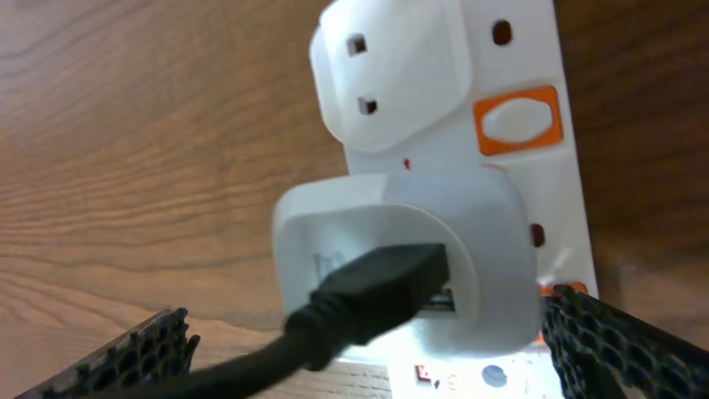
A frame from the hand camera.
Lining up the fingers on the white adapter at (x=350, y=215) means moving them 0 cm right and 3 cm up.
